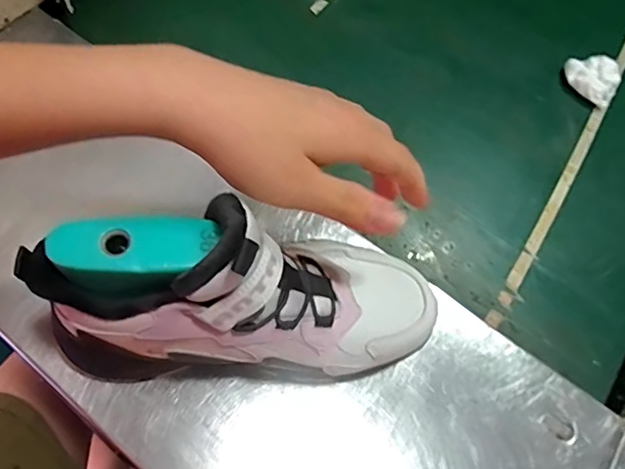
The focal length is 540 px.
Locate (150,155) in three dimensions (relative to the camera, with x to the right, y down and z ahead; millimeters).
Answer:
(-149, -73, 482)

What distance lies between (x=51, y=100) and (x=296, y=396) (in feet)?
0.833

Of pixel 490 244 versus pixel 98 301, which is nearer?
pixel 98 301

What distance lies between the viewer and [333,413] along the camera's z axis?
38.4cm

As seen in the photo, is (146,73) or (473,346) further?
(473,346)

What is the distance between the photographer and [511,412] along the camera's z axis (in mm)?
407

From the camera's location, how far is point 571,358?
1.539 feet

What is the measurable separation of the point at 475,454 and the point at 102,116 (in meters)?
0.323

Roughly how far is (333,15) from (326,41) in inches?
1.52

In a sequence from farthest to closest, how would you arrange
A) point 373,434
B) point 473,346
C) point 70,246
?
point 473,346
point 373,434
point 70,246

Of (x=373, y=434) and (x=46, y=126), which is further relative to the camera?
(x=373, y=434)

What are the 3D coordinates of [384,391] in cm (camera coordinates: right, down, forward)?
(4.8, 10.8, 39.7)

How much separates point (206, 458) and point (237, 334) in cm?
11.1

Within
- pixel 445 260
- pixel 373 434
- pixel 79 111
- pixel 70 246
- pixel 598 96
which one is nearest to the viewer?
pixel 79 111

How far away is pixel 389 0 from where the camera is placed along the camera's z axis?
627 millimetres

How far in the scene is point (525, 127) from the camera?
571 millimetres

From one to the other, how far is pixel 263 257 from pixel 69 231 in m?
0.098

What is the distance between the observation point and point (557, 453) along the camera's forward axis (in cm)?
40.0

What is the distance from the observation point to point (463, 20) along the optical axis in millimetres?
629

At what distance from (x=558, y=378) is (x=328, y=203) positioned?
9.97 inches

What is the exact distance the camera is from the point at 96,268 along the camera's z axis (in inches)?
10.09

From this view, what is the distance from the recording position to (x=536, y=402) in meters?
0.413

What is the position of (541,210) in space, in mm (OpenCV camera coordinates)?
(208, -24, 531)
